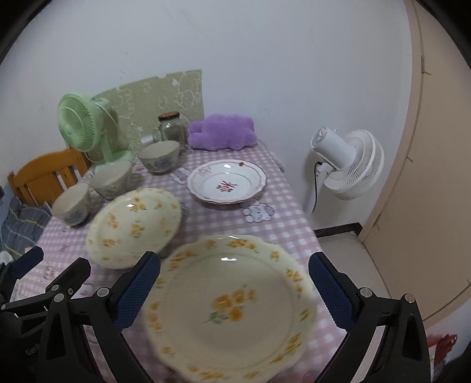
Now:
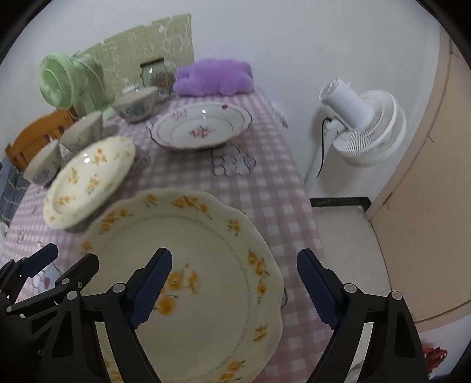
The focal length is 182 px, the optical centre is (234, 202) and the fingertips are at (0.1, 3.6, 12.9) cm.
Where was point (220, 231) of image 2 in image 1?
[265, 260]
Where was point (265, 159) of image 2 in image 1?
[280, 207]
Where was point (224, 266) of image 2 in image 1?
[271, 281]
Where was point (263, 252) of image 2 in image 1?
[296, 268]
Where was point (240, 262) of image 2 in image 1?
[281, 277]
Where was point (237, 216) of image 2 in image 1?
[277, 249]
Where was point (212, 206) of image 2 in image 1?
[258, 244]
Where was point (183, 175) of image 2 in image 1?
[222, 223]
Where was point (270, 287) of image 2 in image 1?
[305, 287]
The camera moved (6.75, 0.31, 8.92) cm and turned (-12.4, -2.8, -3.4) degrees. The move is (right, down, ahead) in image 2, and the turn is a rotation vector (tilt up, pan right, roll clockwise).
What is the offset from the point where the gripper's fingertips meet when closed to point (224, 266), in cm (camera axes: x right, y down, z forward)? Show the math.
In image 1: (271, 281)
Lens distortion: too large to triangulate
Estimated depth ≈ 15.9 cm
Right of the camera ≈ -0.9 cm
Down from the camera ≈ 5.9 cm
From the fingertips = (right, down, depth) - fingertips = (-0.9, 5.9, 15.9) - (0.1, 3.6, 12.9) = (-1.0, 2.3, 3.0) cm
Is that point where the fingertips would close? no
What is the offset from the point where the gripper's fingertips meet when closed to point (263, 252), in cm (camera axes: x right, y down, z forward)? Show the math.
In image 1: (296, 268)
Lens distortion: too large to triangulate
Estimated depth ≈ 14.3 cm
Right of the camera ≈ 2.4 cm
Down from the camera ≈ 4.1 cm
From the fingertips = (right, down, depth) - fingertips = (2.4, 4.1, 14.3) - (0.1, 3.6, 12.9) = (2.3, 0.5, 1.4) cm
Is that point where the fingertips would close? maybe
